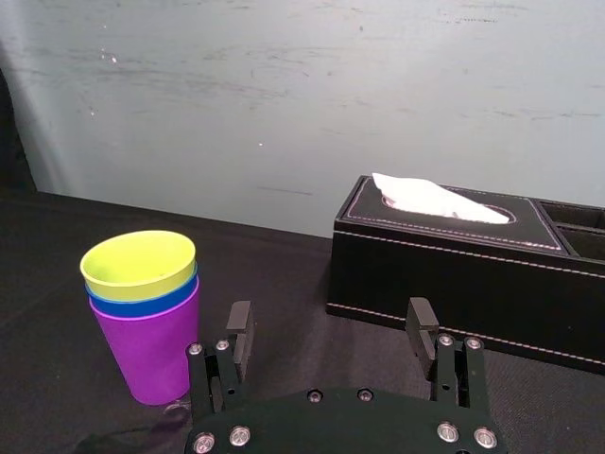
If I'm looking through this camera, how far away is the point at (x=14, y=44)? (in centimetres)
80.5 centimetres

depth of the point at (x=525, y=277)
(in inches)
10.6 inches

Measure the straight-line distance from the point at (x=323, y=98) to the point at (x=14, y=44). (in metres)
0.703 metres

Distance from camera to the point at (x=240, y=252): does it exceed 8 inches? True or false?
true

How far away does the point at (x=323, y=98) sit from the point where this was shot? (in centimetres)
65.7 centimetres

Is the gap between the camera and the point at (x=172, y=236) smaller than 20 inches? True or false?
true

